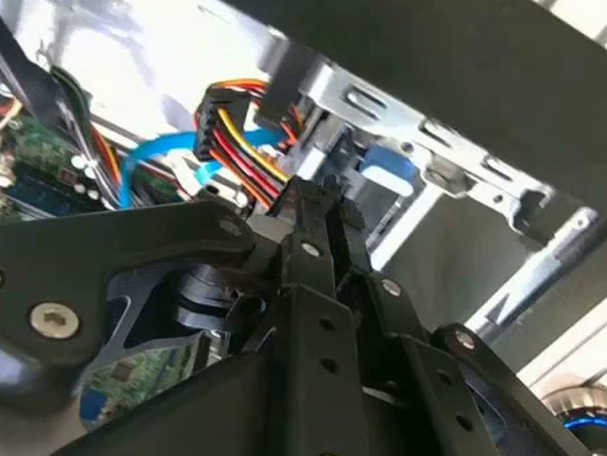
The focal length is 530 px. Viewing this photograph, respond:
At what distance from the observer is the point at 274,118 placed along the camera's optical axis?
0.151m

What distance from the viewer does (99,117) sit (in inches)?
13.11

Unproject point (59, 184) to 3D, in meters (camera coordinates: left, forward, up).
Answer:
(0.156, 0.334, 0.028)

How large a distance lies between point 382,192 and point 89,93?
22.5cm

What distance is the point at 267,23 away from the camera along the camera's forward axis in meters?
0.134

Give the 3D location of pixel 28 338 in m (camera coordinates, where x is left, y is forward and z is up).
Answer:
(0.036, 0.067, -0.014)

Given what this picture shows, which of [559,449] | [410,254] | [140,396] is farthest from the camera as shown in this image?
[140,396]

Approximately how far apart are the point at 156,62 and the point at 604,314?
366 mm

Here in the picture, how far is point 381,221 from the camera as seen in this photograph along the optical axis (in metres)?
0.190

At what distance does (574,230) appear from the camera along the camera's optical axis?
0.170 meters

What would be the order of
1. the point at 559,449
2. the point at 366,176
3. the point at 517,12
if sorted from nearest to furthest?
the point at 559,449 < the point at 517,12 < the point at 366,176

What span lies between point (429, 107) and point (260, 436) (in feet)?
0.331

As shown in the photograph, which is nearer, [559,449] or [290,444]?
[290,444]

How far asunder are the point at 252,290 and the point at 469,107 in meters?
0.077

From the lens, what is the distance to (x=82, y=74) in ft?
1.047

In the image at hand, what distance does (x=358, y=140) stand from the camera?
0.553ft

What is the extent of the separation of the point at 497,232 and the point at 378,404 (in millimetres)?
143

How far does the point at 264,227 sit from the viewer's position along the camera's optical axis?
0.130 m

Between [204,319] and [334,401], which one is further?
[204,319]

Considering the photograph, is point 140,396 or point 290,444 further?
point 140,396

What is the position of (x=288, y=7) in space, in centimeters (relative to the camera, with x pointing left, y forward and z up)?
(0.4, 13.2, 5.4)

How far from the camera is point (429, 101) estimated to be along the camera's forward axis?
143 mm

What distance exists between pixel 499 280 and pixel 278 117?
0.100m
